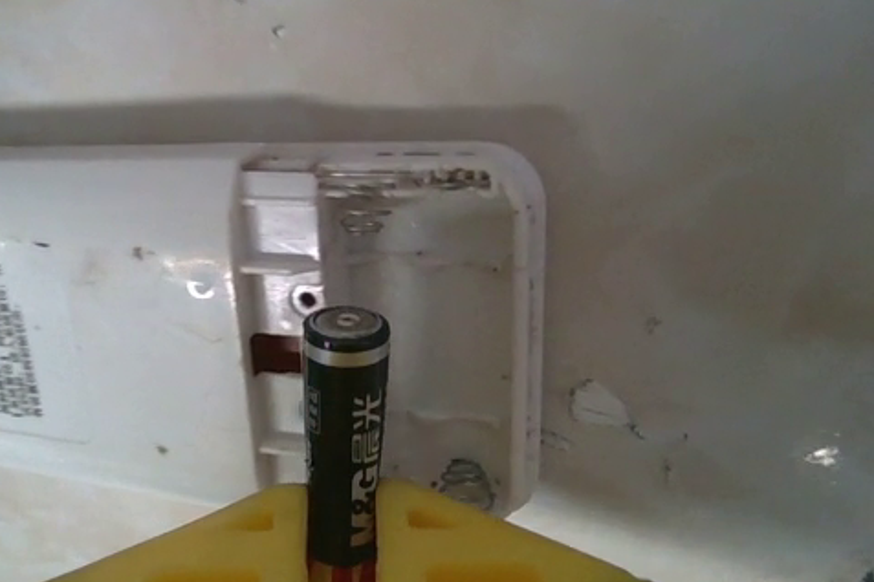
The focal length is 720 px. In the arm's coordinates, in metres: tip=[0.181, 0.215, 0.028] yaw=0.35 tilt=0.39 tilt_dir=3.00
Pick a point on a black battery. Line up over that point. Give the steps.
Black battery: at (347, 423)
Where the gripper would land: (340, 519)
Gap right in the image ≈ 0.003 m
Gap up in the image ≈ 0.016 m
Image right, in the arm's axes = (cos(yaw), sin(yaw)) = (cos(0.35), sin(0.35)) = (0.939, 0.343)
Image up, in the arm's axes = (-sin(yaw), cos(yaw)) = (-0.343, 0.939)
Move = gap right * image right + gap up * image up = 0.003 * (0.939, 0.343) + 0.016 * (-0.343, 0.939) = (-0.003, 0.016) m
Goal = tip + move = (0.181, 0.215) + (-0.003, 0.016) = (0.178, 0.231) m
Distance to move = sqrt((-0.003)^2 + 0.016^2) = 0.016 m
Lined up before the move (within 0.02 m)? 0.016 < 0.02, so yes
